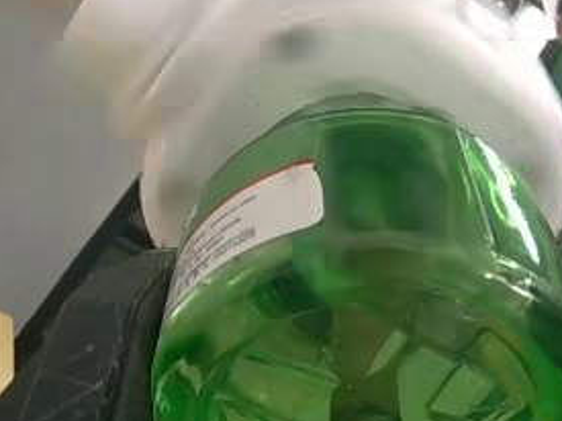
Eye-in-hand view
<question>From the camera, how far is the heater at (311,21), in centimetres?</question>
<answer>10.4</answer>
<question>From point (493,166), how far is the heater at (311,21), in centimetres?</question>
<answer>3.2</answer>
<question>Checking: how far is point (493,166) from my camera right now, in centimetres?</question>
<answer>8.8</answer>
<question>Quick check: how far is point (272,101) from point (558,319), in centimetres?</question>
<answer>4.9</answer>
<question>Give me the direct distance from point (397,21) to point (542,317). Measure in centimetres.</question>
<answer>4.7</answer>
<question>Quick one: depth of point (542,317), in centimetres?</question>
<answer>7.1</answer>
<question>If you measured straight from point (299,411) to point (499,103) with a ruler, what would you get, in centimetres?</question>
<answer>5.1</answer>
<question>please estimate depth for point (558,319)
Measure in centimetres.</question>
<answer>7.2</answer>
